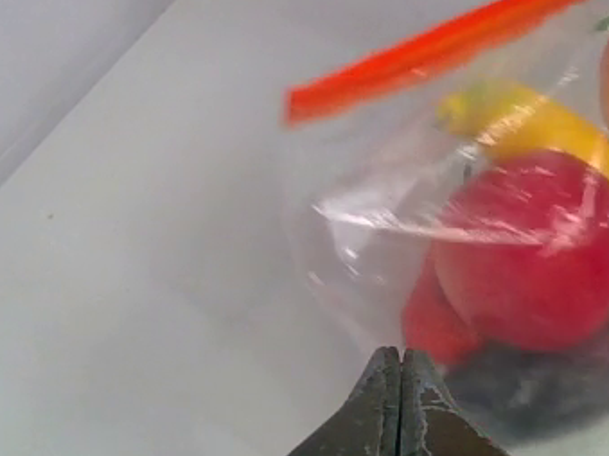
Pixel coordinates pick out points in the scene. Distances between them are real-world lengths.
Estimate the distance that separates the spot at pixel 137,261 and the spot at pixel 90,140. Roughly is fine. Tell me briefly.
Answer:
Somewhere around 137 millimetres.
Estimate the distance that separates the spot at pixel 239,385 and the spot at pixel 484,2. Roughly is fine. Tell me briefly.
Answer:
Somewhere around 344 millimetres.
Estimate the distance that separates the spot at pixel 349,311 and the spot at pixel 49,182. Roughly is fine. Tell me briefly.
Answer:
Somewhere around 290 millimetres.
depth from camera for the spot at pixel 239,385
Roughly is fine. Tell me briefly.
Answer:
Estimated at 433 millimetres.
